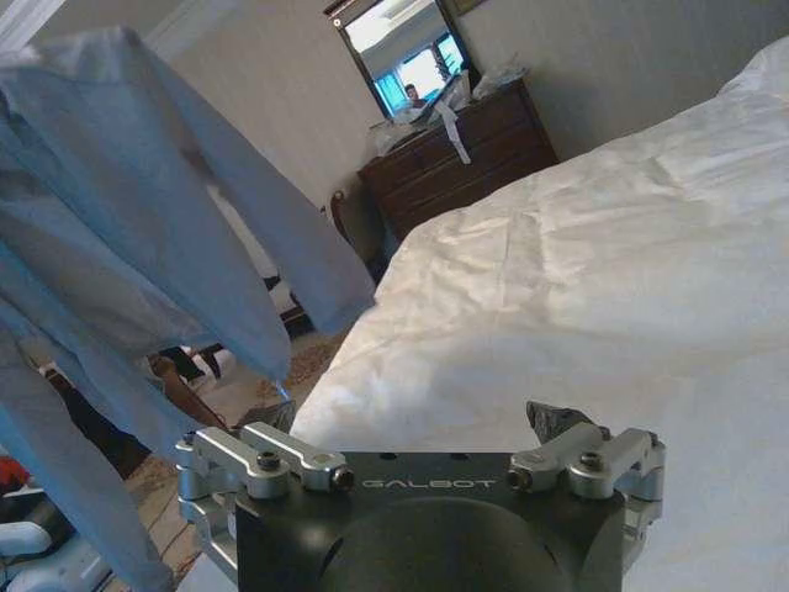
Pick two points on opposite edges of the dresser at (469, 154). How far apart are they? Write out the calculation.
True size ≈ 115.3 cm
Endpoints: (375, 201), (539, 120)
Apparent size = √((539 - 375)² + (201 - 120)²) = 183 px
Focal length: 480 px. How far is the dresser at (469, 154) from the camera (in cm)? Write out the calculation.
Distance from the camera = focal length × true size / apparent size = 480 × 115.3 / 183 = 302.4 cm
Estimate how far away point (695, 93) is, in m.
2.994
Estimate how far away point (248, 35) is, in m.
3.506
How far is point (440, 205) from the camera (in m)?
3.208
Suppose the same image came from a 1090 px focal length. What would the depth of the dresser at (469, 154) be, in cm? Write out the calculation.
Distance from the camera = focal length × true size / apparent size = 1090 × 115.3 / 183 = 686.8 cm
